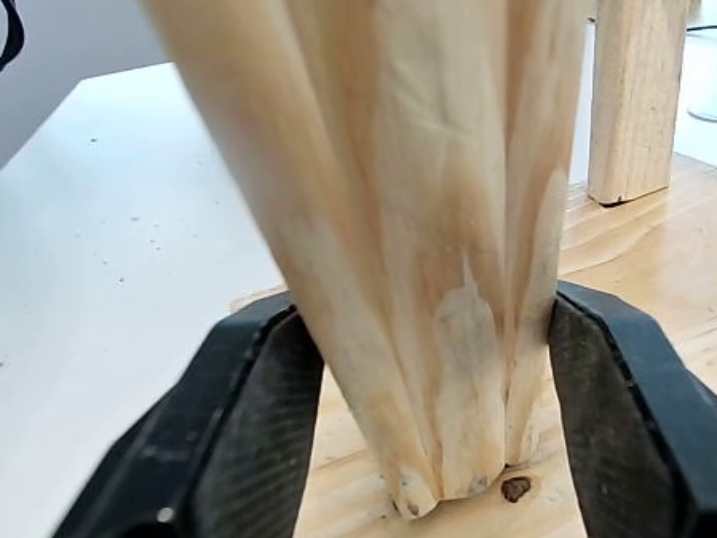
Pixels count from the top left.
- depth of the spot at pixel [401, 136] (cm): 6.0
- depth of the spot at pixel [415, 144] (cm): 6.0
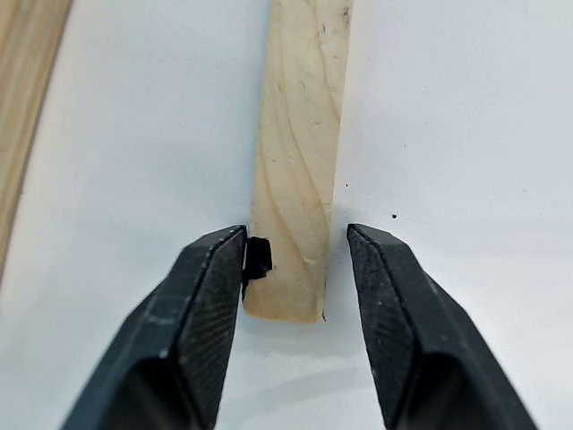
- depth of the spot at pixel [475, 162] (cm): 10.3
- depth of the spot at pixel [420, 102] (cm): 10.3
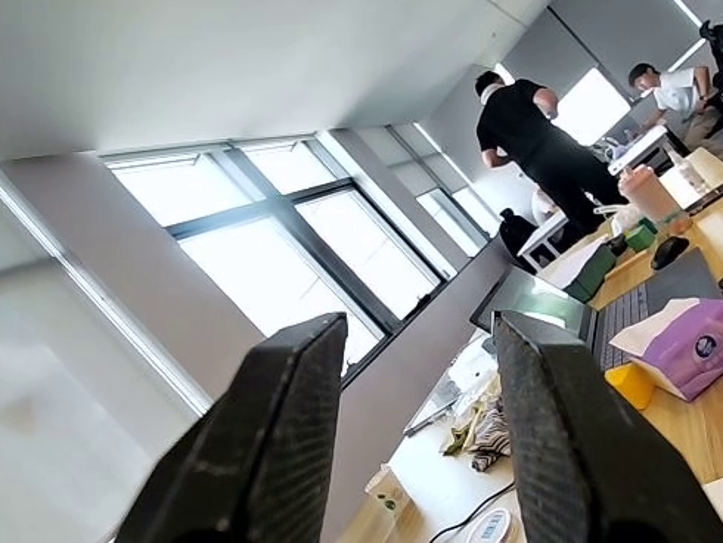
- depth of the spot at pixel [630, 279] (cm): 97.5
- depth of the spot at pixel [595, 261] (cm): 116.6
